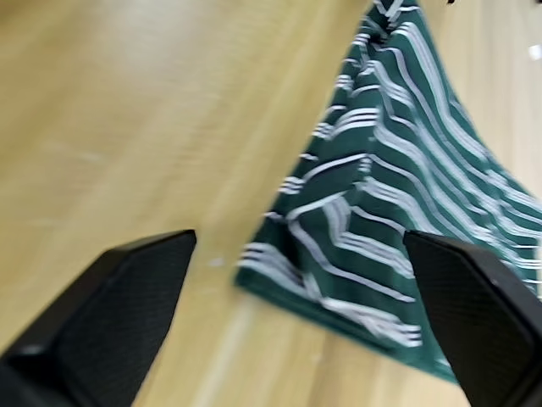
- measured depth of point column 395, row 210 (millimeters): 158
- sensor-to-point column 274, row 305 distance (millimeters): 119
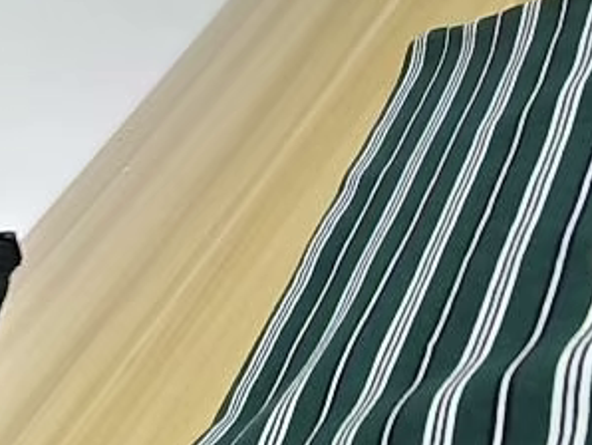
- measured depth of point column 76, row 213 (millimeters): 597
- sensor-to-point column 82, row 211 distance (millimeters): 591
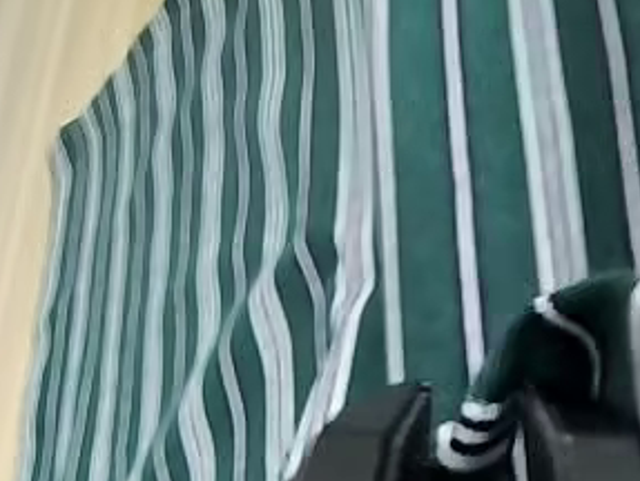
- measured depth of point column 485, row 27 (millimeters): 137
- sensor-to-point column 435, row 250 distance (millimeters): 125
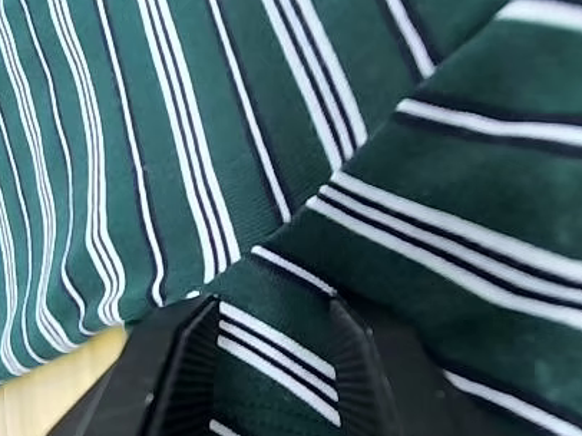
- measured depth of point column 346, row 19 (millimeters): 99
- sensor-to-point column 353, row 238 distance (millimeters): 87
